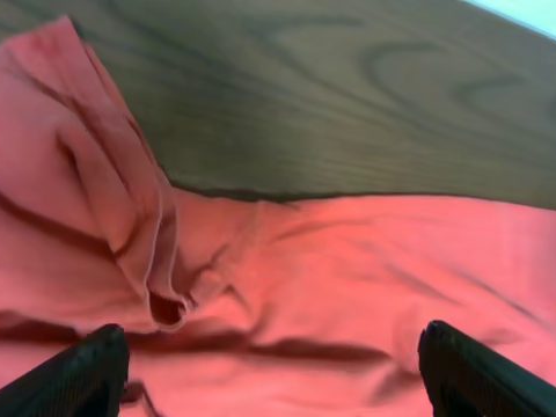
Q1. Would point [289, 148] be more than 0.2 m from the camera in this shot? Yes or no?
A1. Yes

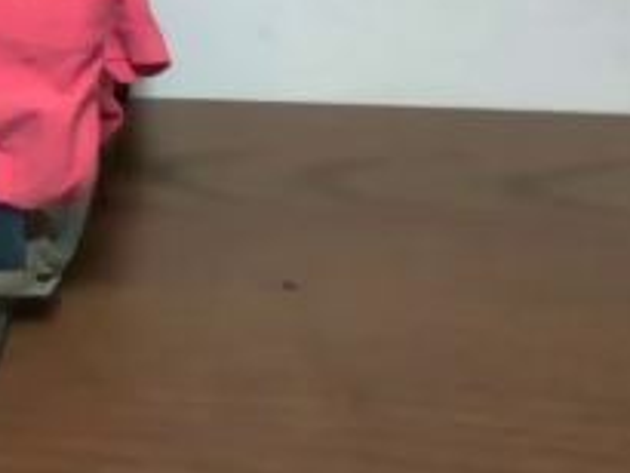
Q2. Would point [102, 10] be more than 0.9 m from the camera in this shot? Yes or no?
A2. No

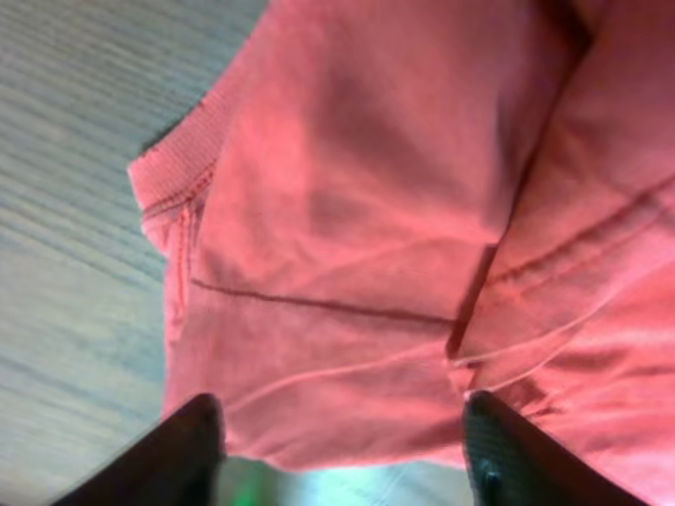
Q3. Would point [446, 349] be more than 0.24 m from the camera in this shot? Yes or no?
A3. No

